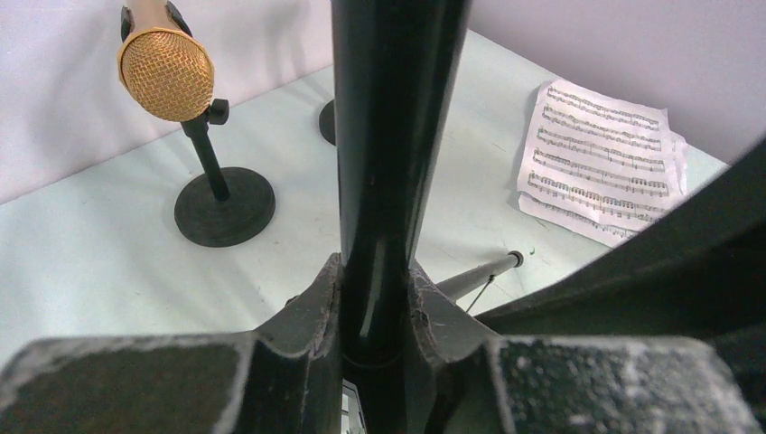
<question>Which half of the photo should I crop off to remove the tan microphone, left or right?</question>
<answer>left</answer>
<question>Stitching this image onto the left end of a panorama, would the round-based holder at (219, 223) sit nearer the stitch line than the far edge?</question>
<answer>no</answer>
